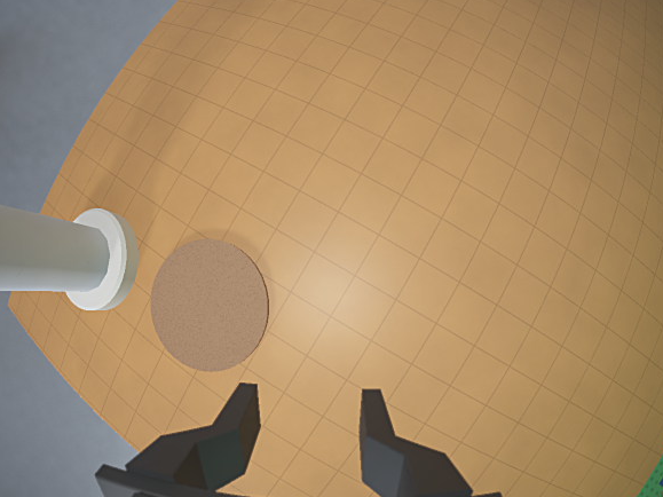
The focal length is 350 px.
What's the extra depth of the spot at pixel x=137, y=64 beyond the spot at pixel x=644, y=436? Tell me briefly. By about 4.0 in.
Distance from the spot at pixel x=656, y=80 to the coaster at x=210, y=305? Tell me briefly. Estimated: 19.7 in.
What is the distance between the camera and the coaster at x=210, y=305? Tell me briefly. It's 9.9 in away.
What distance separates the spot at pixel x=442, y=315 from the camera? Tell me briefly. 9.3 in.
